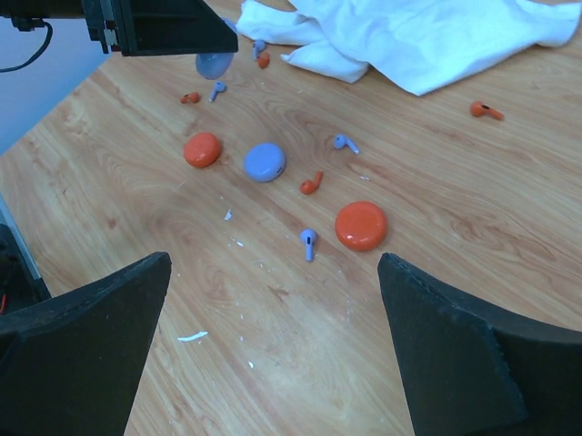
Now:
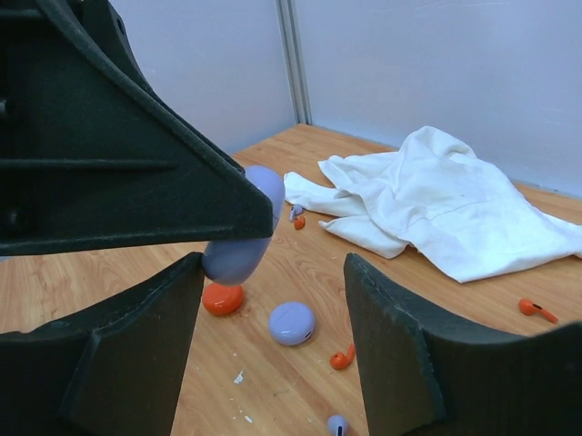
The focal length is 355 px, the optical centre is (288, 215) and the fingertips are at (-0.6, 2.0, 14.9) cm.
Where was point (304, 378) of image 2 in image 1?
[280, 205]
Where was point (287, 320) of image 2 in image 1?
[261, 159]
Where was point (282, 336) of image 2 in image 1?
[258, 175]
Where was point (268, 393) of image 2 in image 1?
[253, 223]
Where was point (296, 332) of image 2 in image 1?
[269, 170]
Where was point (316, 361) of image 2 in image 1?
[289, 190]
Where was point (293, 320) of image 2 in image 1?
[266, 159]
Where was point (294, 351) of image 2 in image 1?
[269, 185]
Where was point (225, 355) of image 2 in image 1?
[213, 199]
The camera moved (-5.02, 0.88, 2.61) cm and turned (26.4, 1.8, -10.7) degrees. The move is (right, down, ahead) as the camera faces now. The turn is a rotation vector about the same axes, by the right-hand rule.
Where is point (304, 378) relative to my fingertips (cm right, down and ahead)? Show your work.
Match in image 1: (280, 205)
Lens distortion: small
With the camera's turn undone = (280, 205) rotated by (-26.4, -1.8, 10.7) degrees = (253, 375)
Parallax in x = 253 − 304 = -51 px
Pixels from centre = 253 − 288 = -35 px
Depth = (focal length × move right − pixels from centre × move ahead) ÷ parallax = (355 × (-5.02) − (-35) × 2.61) ÷ (-51) = (-1782.1 − (-91.35)) ÷ (-51) = -1690.75 ÷ (-51) = 33.2 cm
Right of the camera = (x − centre x) × depth ÷ focal length = (304 − 288) × 33.2 ÷ 355 = 1.5 cm
Down from the camera = (y − centre y) × depth ÷ focal length = (378 − 215) × 33.2 ÷ 355 = 15.2 cm
Offset = (right, down, depth) − fingertips = (1.5, 15.2, 33.2) − (-0.6, 2.0, 14.9) = (2.1, 13.2, 18.3) cm
Between the fingers? no
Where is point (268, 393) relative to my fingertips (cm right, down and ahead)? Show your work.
Match in image 1: (253, 223)
Lens distortion: small
With the camera's turn undone = (253, 223) rotated by (-26.4, -1.8, 10.7) degrees = (219, 391)
Parallax in x = 219 − 268 = -49 px
Pixels from centre = 219 − 288 = -69 px
Depth = (focal length × move right − pixels from centre × move ahead) ÷ parallax = (355 × (-5.02) − (-69) × 2.61) ÷ (-49) = (-1782.1 − (-180.09)) ÷ (-49) = -1602.01 ÷ (-49) = 32.7 cm
Right of the camera ≈ -1.8 cm
Down from the camera ≈ 16.6 cm
Offset = (right, down, depth) − fingertips = (-1.8, 16.6, 32.7) − (-0.6, 2.0, 14.9) = (-1.2, 14.6, 17.8) cm
Between the fingers? no
